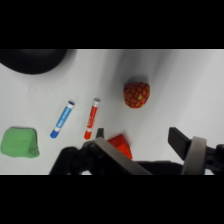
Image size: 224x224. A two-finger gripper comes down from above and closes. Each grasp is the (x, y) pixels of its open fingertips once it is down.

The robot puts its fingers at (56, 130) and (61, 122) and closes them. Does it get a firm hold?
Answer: No

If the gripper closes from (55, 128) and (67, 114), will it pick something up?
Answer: No

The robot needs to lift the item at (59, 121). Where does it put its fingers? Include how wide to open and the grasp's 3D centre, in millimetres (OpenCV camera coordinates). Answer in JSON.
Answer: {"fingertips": [[55, 117], [68, 124]], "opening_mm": 39, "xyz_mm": [-140, 20, 339]}

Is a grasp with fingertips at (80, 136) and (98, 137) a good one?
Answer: No

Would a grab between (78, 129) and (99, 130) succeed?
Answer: Yes

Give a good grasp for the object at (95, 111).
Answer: [[85, 118], [97, 122]]

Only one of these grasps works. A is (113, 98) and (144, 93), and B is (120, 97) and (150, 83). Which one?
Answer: B

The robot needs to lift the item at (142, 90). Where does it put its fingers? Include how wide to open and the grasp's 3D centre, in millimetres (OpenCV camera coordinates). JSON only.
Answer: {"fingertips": [[123, 107], [149, 79]], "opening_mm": 90, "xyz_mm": [58, -48, 297]}

